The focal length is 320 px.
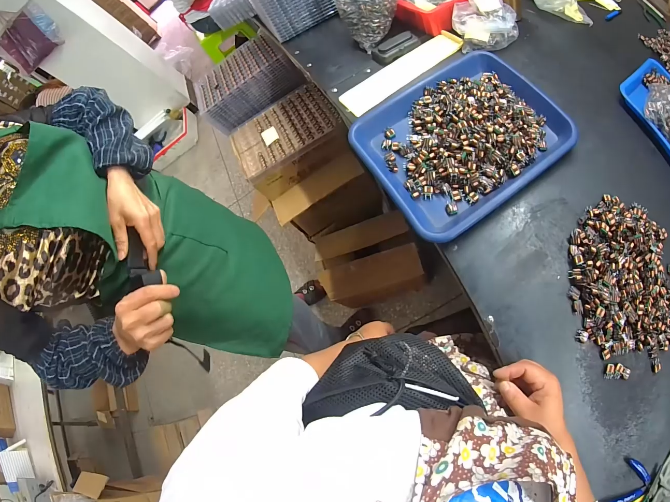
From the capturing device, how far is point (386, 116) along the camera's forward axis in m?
0.51

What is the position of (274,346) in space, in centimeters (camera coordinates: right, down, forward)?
(-12.1, 19.5, 62.1)

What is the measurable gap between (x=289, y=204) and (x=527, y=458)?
888 millimetres

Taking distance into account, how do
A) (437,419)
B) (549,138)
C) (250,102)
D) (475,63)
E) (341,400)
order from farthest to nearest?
(250,102) > (475,63) > (549,138) > (341,400) > (437,419)

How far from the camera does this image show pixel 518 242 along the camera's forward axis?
398 mm

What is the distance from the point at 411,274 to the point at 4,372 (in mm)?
2128

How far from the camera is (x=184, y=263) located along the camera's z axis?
17.33 inches

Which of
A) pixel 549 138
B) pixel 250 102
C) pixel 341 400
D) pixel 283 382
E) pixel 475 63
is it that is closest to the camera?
pixel 341 400

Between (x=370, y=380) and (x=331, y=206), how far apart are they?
32.80 inches

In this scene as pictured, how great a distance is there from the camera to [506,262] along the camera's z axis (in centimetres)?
39.9

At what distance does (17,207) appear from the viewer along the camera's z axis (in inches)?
8.99

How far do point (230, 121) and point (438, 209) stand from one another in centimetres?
79.2

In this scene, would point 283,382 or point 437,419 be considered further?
point 283,382

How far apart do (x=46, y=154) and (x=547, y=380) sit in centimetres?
66.7

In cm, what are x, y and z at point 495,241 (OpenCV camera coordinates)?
(22.9, -1.4, 41.0)

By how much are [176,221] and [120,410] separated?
144.4 centimetres

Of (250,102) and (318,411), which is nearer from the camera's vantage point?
(318,411)

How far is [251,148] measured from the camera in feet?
2.89

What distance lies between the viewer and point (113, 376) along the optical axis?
31.2 cm

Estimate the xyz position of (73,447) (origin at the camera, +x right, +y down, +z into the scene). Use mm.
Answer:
(-1786, 1443, 1344)

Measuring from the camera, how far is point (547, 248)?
0.38 meters

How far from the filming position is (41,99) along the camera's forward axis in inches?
50.92
